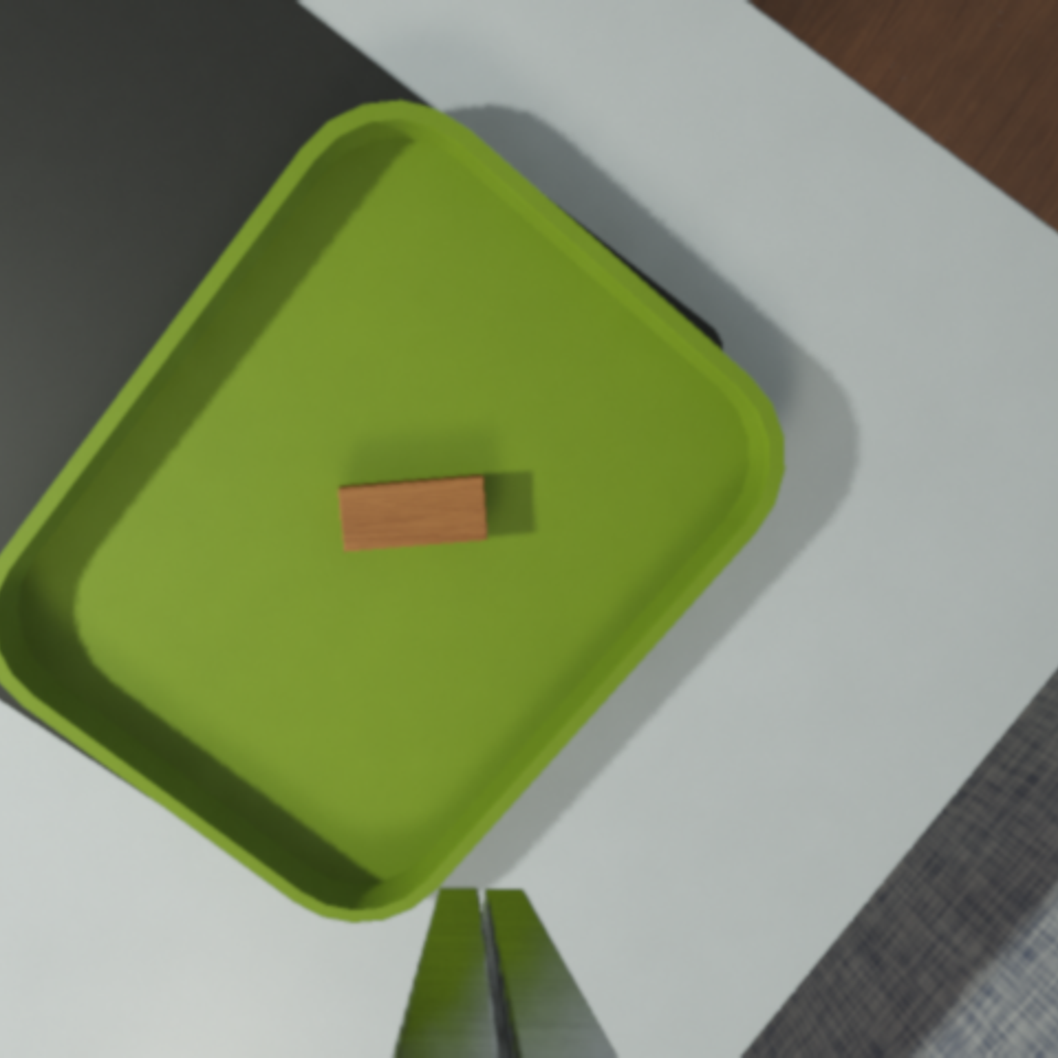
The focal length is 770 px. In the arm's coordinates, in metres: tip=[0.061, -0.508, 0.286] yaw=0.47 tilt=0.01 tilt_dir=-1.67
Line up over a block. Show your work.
Block: pixel (413, 512)
Where the gripper would land: (444, 576)
Error right in the image ≈ -0.014 m
Error up in the image ≈ 0.030 m
Image right, in the arm's axes = (cos(yaw), sin(yaw)) = (cos(0.47), sin(0.47)) = (0.892, 0.453)
Image up, in the arm's axes = (-sin(yaw), cos(yaw)) = (-0.453, 0.892)
Move = error right × image right + error up × image up = -0.014 × (0.892, 0.453) + 0.030 × (-0.453, 0.892) = (-0.026, 0.020) m
Target = tip + move = (0.061, -0.508) + (-0.026, 0.020) = (0.035, -0.488) m
Distance to move = √((-0.026)² + 0.020²) = 0.033 m
Lined up before moving (within 0.02 m)? 0.033 ≥ 0.02, so no
